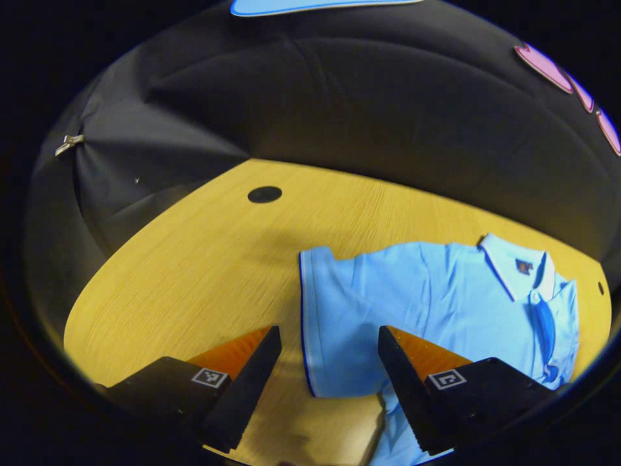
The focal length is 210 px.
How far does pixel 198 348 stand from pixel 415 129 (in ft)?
1.222

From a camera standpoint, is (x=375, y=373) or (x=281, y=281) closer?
(x=375, y=373)

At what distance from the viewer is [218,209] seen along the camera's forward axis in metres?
0.275

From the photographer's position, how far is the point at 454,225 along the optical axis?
0.241 m

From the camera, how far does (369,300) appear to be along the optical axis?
0.552 feet

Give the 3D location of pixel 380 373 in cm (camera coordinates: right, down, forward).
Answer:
(4.9, 12.0, 11.5)

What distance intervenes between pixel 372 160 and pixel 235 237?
0.808 feet

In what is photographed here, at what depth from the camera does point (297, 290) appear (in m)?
0.177

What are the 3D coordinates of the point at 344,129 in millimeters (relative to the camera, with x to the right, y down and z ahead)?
(48, -182, 281)

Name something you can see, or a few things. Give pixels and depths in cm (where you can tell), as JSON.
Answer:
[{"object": "small square black-and-white marker", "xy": [208, 377], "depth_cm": 6.0}, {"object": "small dark tag", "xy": [524, 266]}]

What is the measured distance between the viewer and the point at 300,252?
0.210 m

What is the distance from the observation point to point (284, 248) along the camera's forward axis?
8.49 inches

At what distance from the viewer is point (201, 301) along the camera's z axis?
0.163 m

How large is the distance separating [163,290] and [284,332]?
138 millimetres

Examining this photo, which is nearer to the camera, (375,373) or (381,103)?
(375,373)

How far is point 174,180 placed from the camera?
0.387 m

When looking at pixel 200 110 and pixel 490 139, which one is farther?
pixel 200 110

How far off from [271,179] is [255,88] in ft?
0.613
